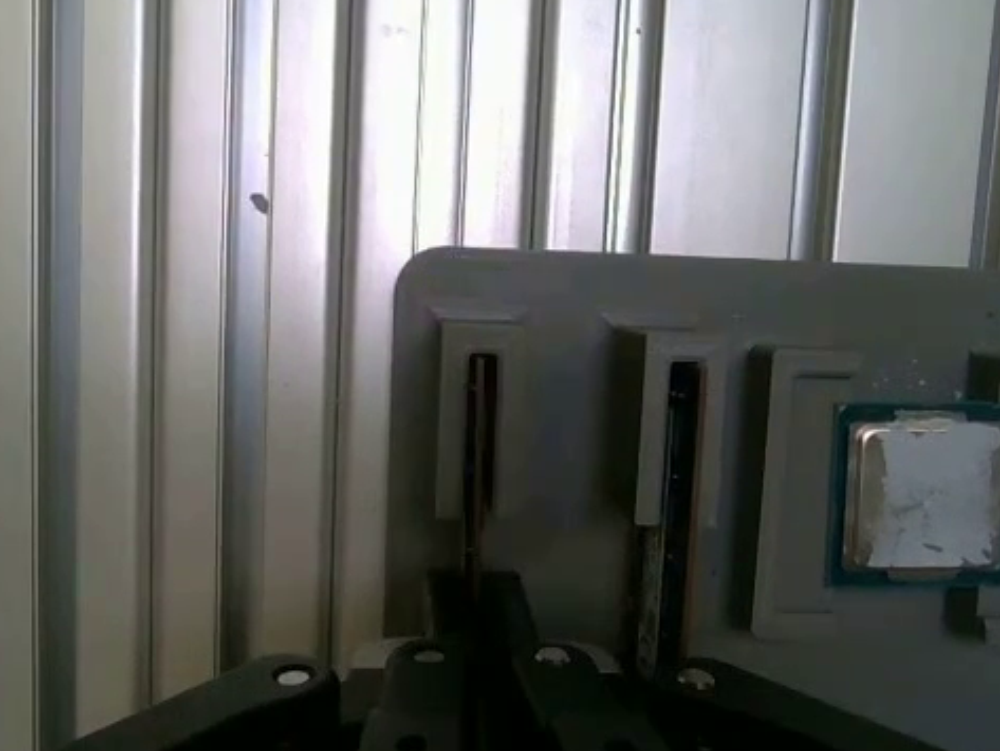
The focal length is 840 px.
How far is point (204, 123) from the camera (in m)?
0.17
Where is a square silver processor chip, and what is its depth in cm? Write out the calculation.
Pixel: (929, 474)
Endpoints: (921, 580), (931, 413)
Apparent span = √((931 - 921)² + (580 - 413)²) = 167 px
Physical span ≈ 3.3 cm
Distance from the camera = focal length · physical span / apparent span = 840 · 3.3 / 167 = 16.6 cm
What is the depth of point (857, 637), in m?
0.17
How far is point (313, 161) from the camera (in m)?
0.17
